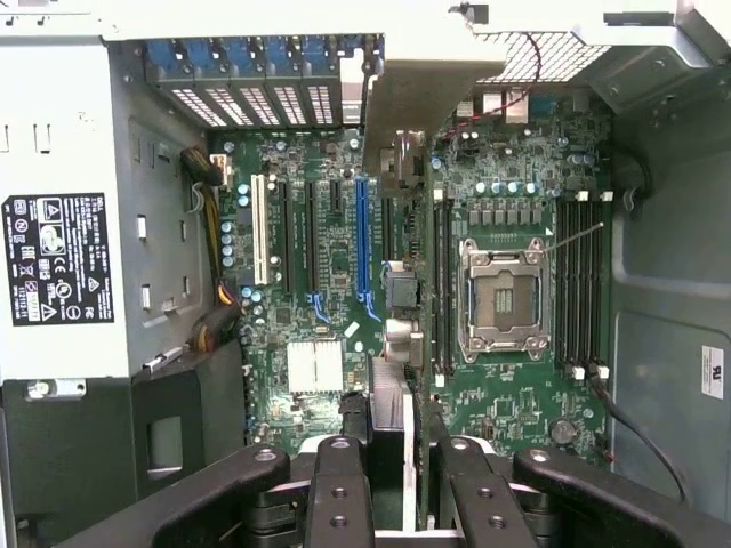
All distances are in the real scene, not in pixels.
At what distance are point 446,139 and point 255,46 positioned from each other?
171mm

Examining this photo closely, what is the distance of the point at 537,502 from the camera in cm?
9.6

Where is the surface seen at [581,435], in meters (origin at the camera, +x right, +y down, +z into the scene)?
(0.188, 0.135, 0.385)

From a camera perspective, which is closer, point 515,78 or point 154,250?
point 154,250

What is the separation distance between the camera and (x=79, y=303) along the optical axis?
0.729ft

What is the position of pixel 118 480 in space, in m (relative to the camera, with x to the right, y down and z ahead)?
(-0.127, 0.103, 0.229)

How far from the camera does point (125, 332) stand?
0.225 metres

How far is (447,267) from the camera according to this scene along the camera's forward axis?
0.369 metres

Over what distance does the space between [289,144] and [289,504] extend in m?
0.311

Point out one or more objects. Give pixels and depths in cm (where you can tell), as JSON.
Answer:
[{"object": "gpu", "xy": [391, 411], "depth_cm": 12.3}, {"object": "bracket", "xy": [418, 90]}]

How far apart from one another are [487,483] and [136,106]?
0.253 metres

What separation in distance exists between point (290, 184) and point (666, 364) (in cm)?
30.9

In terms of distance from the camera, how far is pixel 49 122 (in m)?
0.216

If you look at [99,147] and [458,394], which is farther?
[458,394]

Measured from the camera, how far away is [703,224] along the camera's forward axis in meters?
0.274

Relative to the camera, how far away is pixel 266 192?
1.171 feet

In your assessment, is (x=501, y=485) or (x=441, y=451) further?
(x=441, y=451)

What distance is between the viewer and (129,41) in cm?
23.5
